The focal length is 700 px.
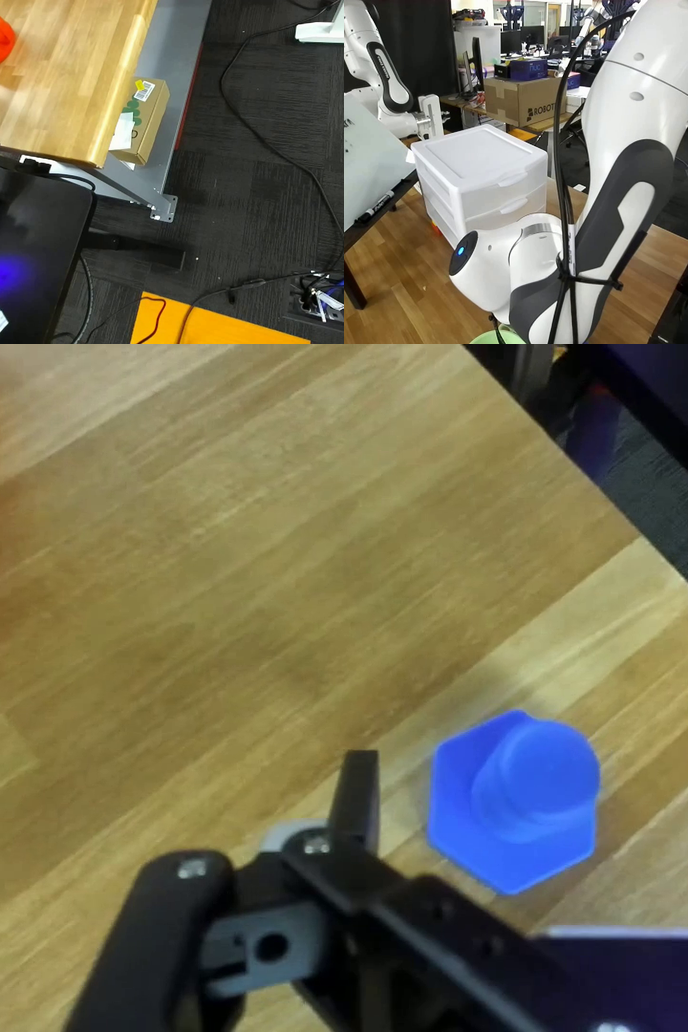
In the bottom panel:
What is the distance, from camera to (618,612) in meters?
0.212

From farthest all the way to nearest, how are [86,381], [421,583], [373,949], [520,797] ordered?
[86,381] → [421,583] → [520,797] → [373,949]

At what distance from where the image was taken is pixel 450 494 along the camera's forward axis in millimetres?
227

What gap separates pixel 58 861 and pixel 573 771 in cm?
14.1

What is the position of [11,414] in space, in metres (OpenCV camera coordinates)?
(-0.105, -0.088, 0.243)

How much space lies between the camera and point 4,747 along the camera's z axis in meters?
0.212

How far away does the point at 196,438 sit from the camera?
0.779ft

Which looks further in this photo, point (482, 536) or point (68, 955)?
point (482, 536)

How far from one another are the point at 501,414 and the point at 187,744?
150 millimetres

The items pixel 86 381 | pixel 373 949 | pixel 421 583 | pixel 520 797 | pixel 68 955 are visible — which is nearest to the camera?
pixel 373 949

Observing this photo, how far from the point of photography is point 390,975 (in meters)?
0.093

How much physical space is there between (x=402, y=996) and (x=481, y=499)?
170 mm

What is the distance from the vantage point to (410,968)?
0.283 ft

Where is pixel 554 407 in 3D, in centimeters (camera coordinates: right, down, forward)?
(8.4, -11.3, 27.3)

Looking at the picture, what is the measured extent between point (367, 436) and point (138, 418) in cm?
7.5

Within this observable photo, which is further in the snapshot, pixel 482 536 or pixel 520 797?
pixel 482 536

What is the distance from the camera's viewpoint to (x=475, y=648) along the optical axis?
0.212m

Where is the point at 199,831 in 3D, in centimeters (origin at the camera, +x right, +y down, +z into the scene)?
(-3.9, 4.0, 20.2)

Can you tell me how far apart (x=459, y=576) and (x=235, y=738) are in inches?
3.32

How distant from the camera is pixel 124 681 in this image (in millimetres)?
215

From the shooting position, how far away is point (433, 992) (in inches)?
3.25

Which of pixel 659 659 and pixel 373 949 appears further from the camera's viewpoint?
pixel 659 659

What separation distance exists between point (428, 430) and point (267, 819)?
13.8cm
